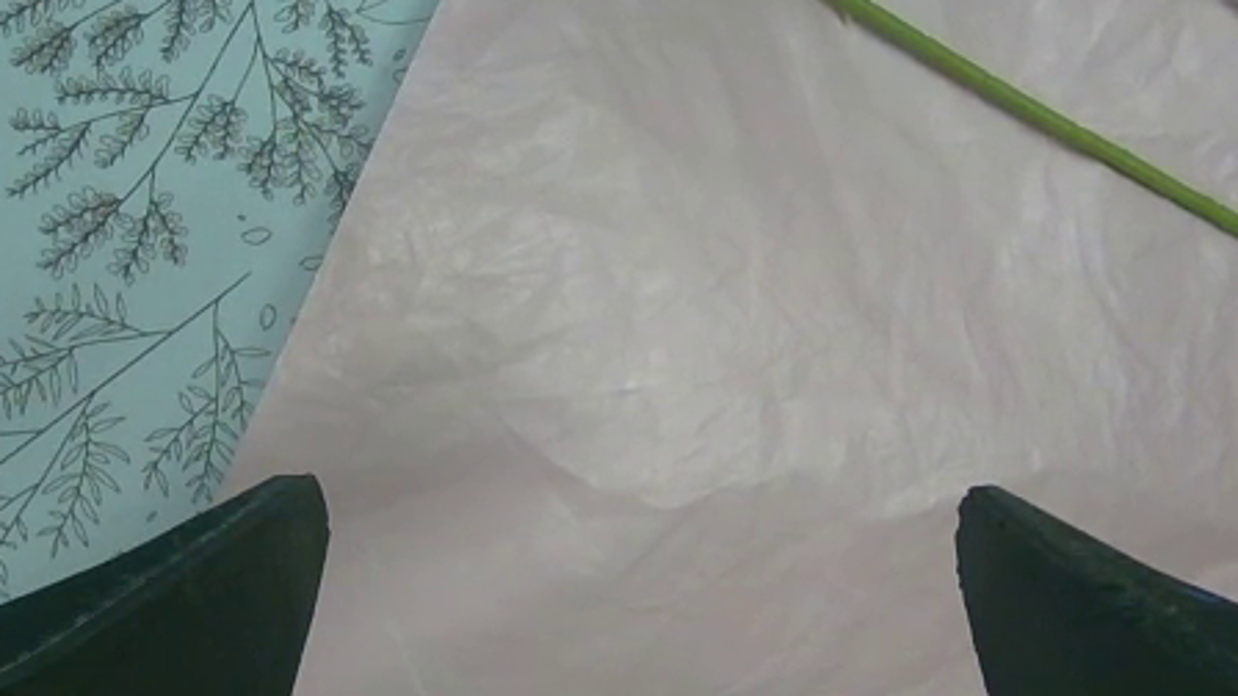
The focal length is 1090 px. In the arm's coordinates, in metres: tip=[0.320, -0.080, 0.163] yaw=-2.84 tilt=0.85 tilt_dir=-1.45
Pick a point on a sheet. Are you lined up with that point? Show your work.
Sheet: pixel (697, 294)
Going straight down, the gripper lands at: (540, 420)
Error right in the image ≈ 0.043 m
Error up in the image ≈ 0.034 m
Image right, in the arm's axes = (cos(yaw), sin(yaw)) = (cos(-2.84), sin(-2.84)) = (-0.955, -0.297)
Image up, in the arm's axes = (-sin(yaw), cos(yaw)) = (0.297, -0.955)
Move = error right × image right + error up × image up = 0.043 × (-0.955, -0.297) + 0.034 × (0.297, -0.955) = (-0.031, -0.045) m
New position = tip + move = (0.320, -0.080) + (-0.031, -0.045) = (0.289, -0.125) m
Distance to move = √((-0.031)² + (-0.045)²) = 0.055 m
Lined up (within 0.02 m)? 0.055 ≥ 0.02, so no
